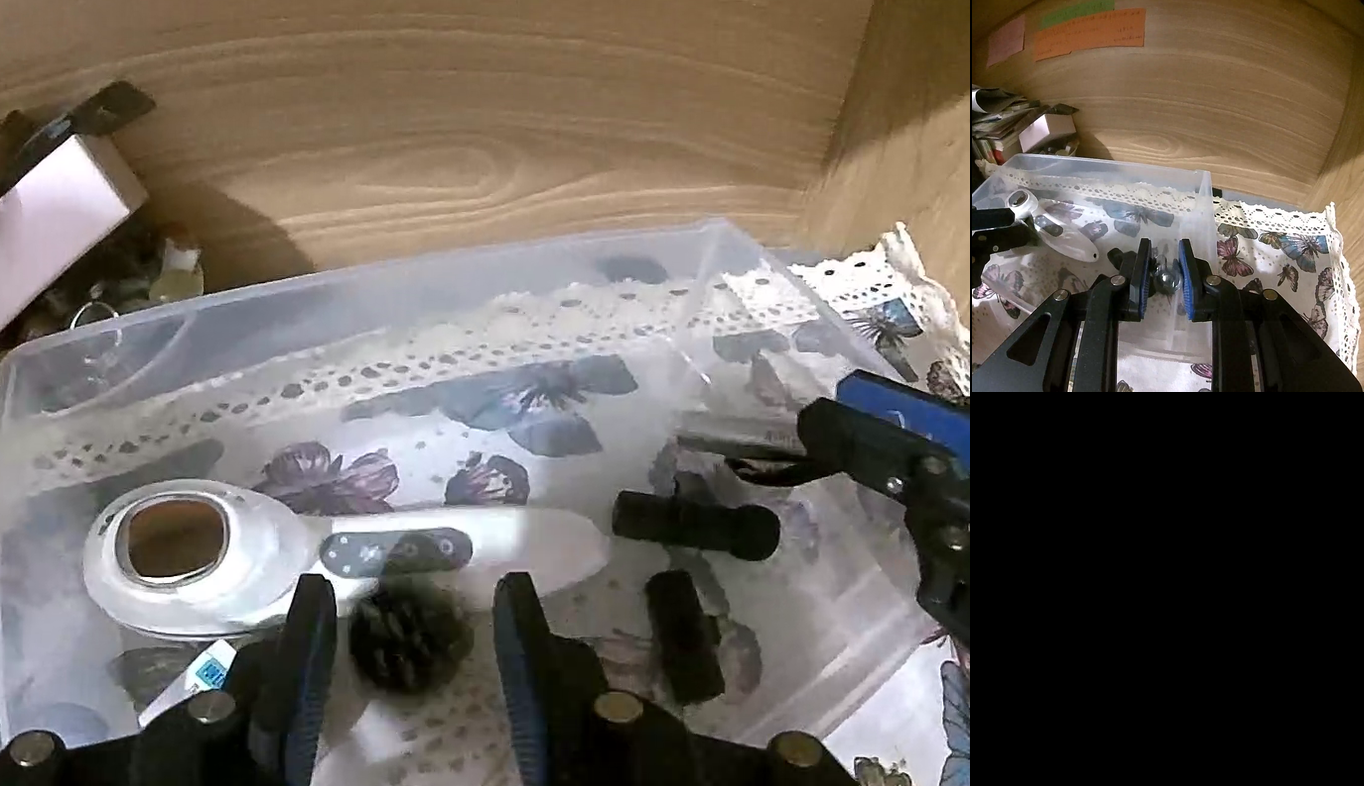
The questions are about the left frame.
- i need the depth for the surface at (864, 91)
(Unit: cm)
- 32.5 centimeters
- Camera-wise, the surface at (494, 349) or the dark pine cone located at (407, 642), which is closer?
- the dark pine cone located at (407, 642)
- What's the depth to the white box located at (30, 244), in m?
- 0.147 meters
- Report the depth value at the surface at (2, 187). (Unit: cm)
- 13.6 centimeters
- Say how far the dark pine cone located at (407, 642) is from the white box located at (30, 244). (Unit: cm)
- 16.6 centimeters
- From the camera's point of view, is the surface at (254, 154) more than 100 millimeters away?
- yes
